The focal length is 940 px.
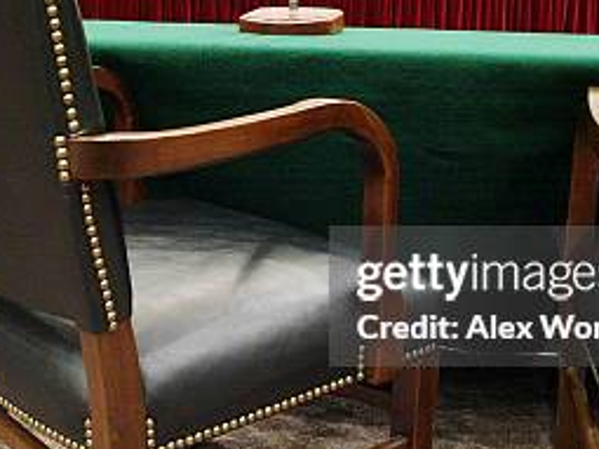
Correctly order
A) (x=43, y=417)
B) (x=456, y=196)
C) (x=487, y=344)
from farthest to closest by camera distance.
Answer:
(x=487, y=344)
(x=456, y=196)
(x=43, y=417)

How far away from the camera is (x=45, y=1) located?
816mm

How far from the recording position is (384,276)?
117cm

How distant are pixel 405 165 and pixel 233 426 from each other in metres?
0.61

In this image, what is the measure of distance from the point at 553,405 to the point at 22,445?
114 centimetres

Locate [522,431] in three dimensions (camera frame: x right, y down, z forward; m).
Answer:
(0.40, 0.37, 1.82)

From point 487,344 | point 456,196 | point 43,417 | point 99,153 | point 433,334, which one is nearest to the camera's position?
point 99,153

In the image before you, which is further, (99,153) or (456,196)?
(456,196)

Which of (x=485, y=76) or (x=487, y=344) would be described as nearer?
(x=485, y=76)

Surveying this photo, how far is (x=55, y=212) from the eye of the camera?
0.88m

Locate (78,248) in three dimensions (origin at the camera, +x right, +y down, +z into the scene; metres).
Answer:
(-0.21, 0.02, 0.88)

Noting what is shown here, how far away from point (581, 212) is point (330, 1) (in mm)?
1821

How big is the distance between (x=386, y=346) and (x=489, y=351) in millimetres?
889

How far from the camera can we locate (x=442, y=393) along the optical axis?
1.97m

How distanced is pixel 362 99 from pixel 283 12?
14.2 inches

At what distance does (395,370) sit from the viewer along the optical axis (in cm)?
122

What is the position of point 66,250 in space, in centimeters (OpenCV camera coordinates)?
(-22, 2, 89)

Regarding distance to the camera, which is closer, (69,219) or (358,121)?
(69,219)

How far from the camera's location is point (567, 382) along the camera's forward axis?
56.7 inches

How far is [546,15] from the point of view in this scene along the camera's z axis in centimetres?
298

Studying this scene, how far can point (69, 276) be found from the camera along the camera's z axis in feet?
2.96

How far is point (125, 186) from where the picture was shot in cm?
167

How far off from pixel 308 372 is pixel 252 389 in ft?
0.30
